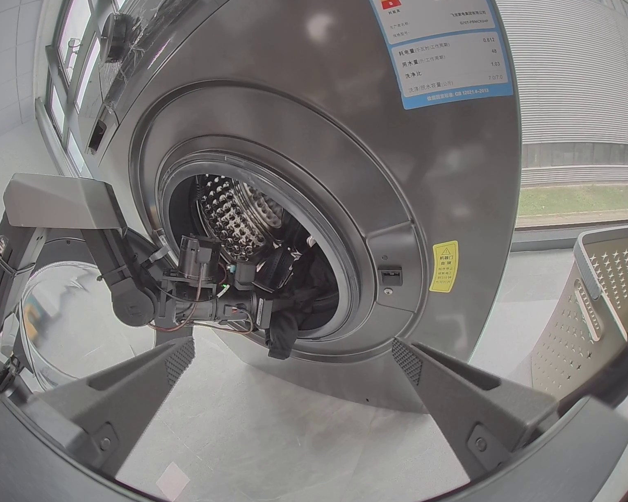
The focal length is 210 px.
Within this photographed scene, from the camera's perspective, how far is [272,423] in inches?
19.33

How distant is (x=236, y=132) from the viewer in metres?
0.16

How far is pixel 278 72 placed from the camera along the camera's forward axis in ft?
0.36

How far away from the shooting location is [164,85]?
0.13m

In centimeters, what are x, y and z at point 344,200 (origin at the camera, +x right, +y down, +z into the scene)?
(2.5, -4.0, 16.8)

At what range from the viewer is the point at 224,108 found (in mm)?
143

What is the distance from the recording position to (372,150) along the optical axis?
12.8 centimetres

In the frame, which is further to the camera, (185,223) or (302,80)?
(185,223)

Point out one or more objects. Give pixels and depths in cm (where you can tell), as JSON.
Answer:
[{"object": "hanging cloth", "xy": [284, 337], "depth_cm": 31.6}, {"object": "basket", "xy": [623, 287]}]

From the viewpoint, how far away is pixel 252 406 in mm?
542

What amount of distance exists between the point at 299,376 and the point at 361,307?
1.217 feet

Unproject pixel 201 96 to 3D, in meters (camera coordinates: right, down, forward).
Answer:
(-0.094, -0.132, 0.138)

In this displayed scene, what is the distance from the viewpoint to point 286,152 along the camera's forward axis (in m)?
0.16

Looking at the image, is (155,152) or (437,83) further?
(155,152)

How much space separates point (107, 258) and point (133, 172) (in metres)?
0.15

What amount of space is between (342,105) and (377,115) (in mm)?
22

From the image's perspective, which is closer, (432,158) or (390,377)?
(432,158)

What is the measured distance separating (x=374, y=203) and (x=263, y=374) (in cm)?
67.2
